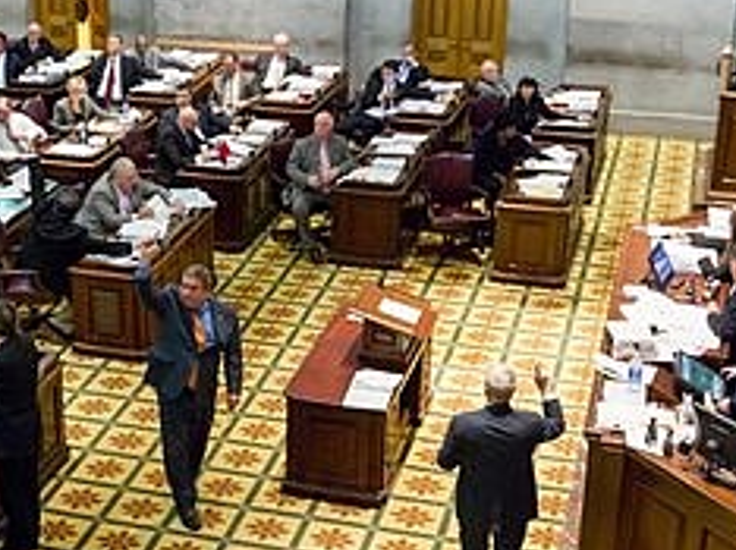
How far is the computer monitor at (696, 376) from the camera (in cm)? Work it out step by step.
Edges: (673, 360), (724, 394)
True size: about 32.4 cm
Apparent size = sqrt((724 - 673)^2 + (394 - 360)^2) = 61 px
Focal length: about 1520 px
Depth = focal length * true size / apparent size = 1520 * 32.4 / 61 = 807.3 cm
